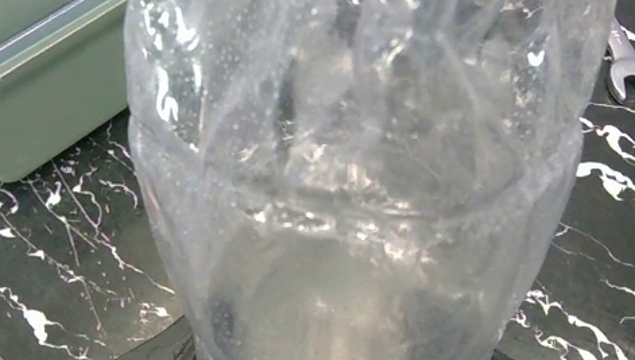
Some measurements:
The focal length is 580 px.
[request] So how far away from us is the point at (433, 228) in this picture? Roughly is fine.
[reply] Around 7 centimeters.
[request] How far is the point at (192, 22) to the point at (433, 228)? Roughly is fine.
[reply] Around 4 centimeters.
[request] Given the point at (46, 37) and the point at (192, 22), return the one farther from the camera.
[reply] The point at (46, 37).
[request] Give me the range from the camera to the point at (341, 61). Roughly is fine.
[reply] Around 7 centimeters.
